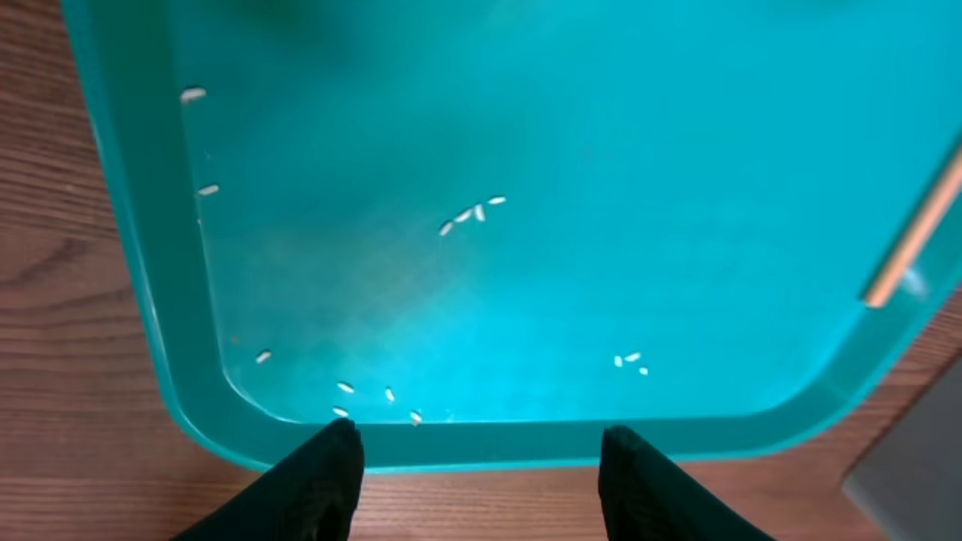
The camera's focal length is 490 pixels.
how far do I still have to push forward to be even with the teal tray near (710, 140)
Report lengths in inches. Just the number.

3.6

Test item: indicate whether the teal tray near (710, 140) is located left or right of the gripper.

right

